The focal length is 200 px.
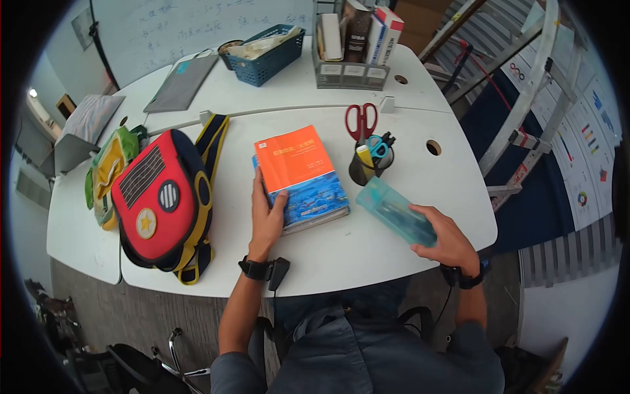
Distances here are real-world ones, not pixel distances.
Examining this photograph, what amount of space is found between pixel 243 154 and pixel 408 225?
0.426 m

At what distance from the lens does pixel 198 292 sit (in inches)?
15.15

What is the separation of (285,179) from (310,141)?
0.107 meters

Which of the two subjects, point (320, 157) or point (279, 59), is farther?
point (279, 59)

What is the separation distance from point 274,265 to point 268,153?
23.9cm

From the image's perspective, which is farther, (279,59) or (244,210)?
(279,59)

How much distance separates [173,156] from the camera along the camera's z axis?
1.042 ft

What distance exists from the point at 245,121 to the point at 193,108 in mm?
214

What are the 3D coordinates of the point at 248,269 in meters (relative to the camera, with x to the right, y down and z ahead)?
(-0.133, 0.142, 0.340)

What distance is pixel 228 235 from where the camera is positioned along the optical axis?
43.5 cm

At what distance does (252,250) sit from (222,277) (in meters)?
0.148

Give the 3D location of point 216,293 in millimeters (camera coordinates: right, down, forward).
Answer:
(-255, 247, 403)

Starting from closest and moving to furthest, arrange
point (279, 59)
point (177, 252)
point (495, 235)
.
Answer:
point (177, 252), point (495, 235), point (279, 59)

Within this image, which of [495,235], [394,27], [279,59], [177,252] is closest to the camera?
[177,252]

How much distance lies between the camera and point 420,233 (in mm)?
367

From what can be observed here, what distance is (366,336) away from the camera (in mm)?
339

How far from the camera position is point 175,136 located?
355mm

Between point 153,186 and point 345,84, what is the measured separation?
614mm

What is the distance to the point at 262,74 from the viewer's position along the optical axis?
1.812ft

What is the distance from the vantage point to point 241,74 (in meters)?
0.557

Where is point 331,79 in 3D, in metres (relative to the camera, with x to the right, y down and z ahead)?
(0.035, -0.362, 0.575)

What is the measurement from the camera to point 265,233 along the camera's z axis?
35.5cm
